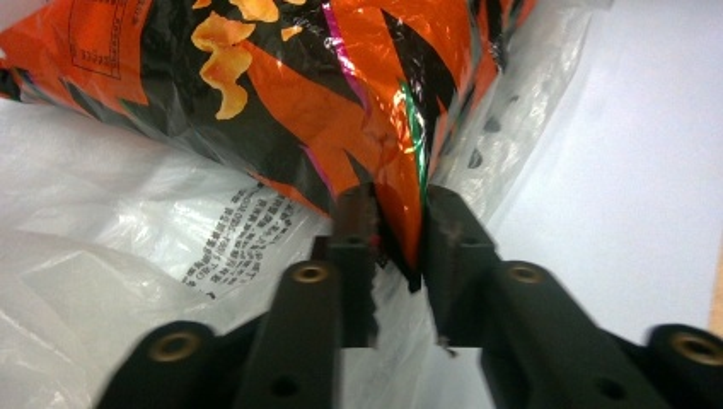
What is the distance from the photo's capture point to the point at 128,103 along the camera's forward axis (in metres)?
0.118

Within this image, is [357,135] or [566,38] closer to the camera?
[357,135]

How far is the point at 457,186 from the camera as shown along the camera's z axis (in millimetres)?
138

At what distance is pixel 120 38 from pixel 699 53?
234mm

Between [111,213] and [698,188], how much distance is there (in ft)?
0.758

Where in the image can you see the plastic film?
(103, 237)

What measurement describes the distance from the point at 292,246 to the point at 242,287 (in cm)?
2.3

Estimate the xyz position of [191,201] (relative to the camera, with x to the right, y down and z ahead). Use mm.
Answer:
(-69, -1, 151)

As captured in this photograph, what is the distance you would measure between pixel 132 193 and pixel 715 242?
22.5cm

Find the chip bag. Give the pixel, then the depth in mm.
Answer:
(297, 103), 92 mm

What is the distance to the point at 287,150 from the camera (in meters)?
0.100

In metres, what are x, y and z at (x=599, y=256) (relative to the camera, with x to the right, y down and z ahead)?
(0.084, 0.018, 0.130)

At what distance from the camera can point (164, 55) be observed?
10.6cm

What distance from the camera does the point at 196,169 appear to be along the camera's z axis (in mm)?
159

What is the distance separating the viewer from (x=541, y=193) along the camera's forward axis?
14.2 centimetres

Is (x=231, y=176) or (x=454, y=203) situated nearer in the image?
(x=454, y=203)

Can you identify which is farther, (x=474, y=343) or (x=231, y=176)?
(x=231, y=176)

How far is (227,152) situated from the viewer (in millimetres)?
114

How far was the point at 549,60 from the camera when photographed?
6.59 inches
